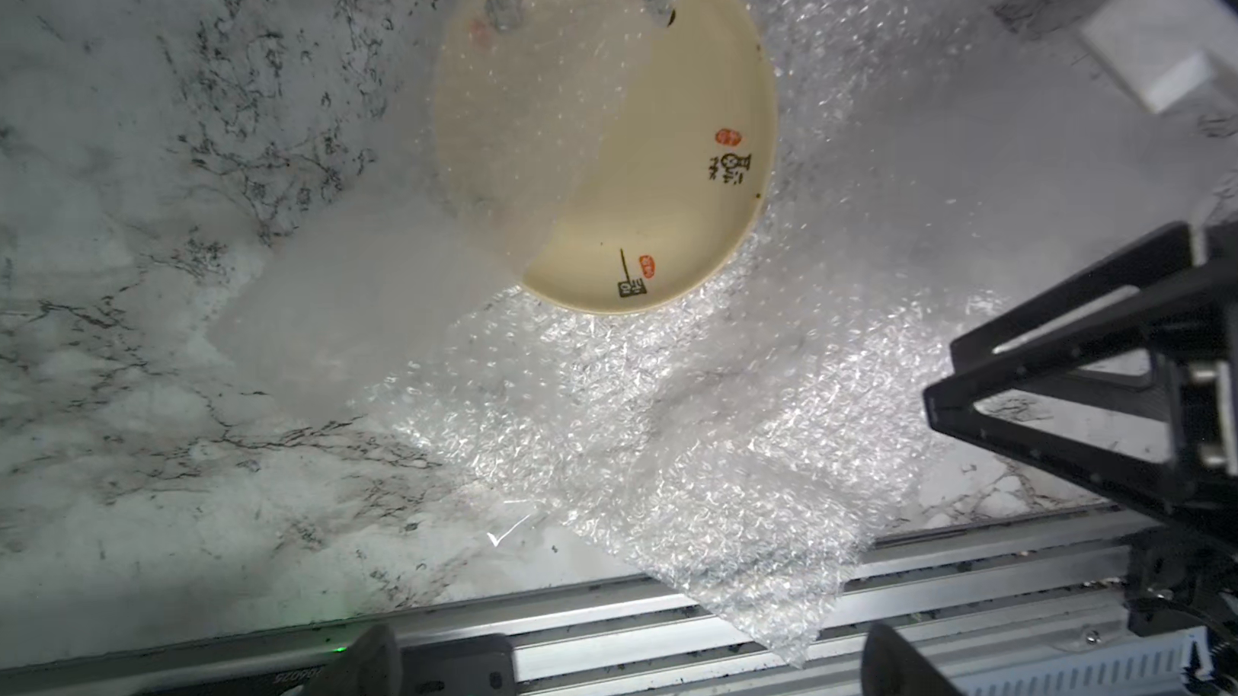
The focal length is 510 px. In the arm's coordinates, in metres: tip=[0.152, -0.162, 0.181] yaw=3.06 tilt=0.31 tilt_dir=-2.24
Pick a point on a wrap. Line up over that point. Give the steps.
Wrap: at (544, 92)
Spot straight below the gripper: (559, 391)
Gap right in the picture ≈ -0.003 m
Gap up in the picture ≈ 0.132 m
Picture right, in the arm's axes = (cos(yaw), sin(yaw)) = (cos(3.06), sin(3.06)) = (-0.997, 0.082)
Picture up, in the arm's axes = (-sin(yaw), cos(yaw)) = (-0.082, -0.997)
Move = gap right × picture right + gap up × picture up = -0.003 × (-0.997, 0.082) + 0.132 × (-0.082, -0.997) = (-0.008, -0.132) m
New position = tip + move = (0.152, -0.162) + (-0.008, -0.132) = (0.144, -0.294) m
Length of the move = √((-0.008)² + (-0.132)²) = 0.132 m
Lined up before the move (within 0.02 m)? 0.132 ≥ 0.02, so no
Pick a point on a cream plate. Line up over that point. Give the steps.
Cream plate: at (663, 170)
Spot straight below the gripper: (559, 391)
Gap right in the picture ≈ 0.053 m
Gap up in the picture ≈ 0.101 m
Picture right, in the arm's axes = (cos(yaw), sin(yaw)) = (cos(3.06), sin(3.06)) = (-0.997, 0.082)
Picture up, in the arm's axes = (-sin(yaw), cos(yaw)) = (-0.082, -0.997)
Move = gap right × picture right + gap up × picture up = 0.053 × (-0.997, 0.082) + 0.101 × (-0.082, -0.997) = (-0.061, -0.096) m
New position = tip + move = (0.152, -0.162) + (-0.061, -0.096) = (0.091, -0.258) m
Length of the move = √((-0.061)² + (-0.096)²) = 0.114 m
Lined up before the move (within 0.02 m)? 0.114 ≥ 0.02, so no
